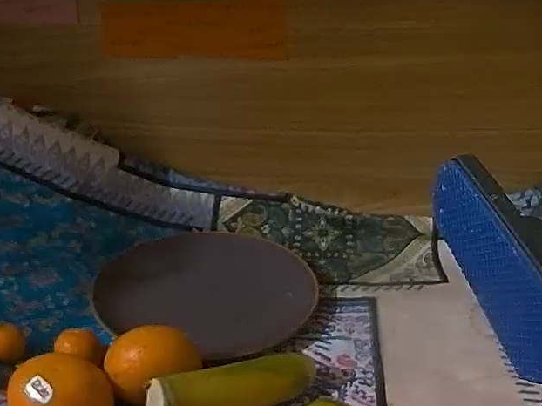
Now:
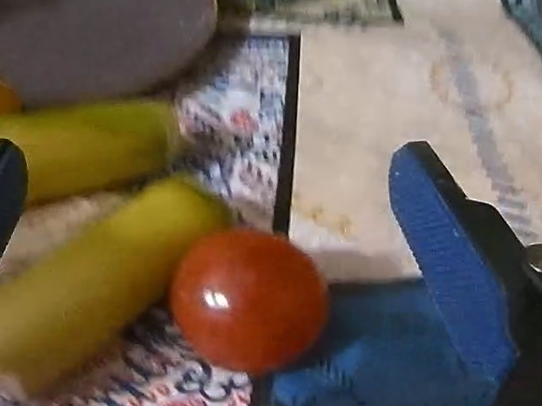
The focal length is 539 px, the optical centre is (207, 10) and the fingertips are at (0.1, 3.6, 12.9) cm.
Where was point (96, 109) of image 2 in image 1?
[264, 359]
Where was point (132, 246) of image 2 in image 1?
out of view
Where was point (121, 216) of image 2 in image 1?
out of view
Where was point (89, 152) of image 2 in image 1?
[263, 386]
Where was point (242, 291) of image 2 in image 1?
out of view
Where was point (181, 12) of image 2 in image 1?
[288, 283]
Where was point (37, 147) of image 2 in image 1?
[232, 386]
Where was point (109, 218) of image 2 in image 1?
out of view
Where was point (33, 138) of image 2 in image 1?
[229, 381]
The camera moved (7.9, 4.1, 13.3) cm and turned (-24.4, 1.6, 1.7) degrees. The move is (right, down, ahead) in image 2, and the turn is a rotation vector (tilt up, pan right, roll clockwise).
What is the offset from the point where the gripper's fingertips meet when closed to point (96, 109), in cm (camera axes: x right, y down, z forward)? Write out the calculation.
In image 1: (264, 359)
Lens distortion: too large to triangulate
Depth by eye ~ 22.5 cm
Right of the camera ~ -4.8 cm
Down from the camera ~ 4.2 cm
From the fingertips = (right, down, depth) - fingertips = (-4.8, 4.2, 22.5) - (0.1, 3.6, 12.9) = (-4.9, 0.6, 9.6) cm
Between the fingers? no
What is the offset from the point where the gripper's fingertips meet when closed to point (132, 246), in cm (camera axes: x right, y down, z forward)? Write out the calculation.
In image 1: out of view, so can't triangulate
Depth by eye ~ 16.9 cm
Right of the camera ~ -2.5 cm
Down from the camera ~ 8.0 cm
From the fingertips = (right, down, depth) - fingertips = (-2.5, 8.0, 16.9) - (0.1, 3.6, 12.9) = (-2.6, 4.4, 4.0) cm
Between the fingers? no
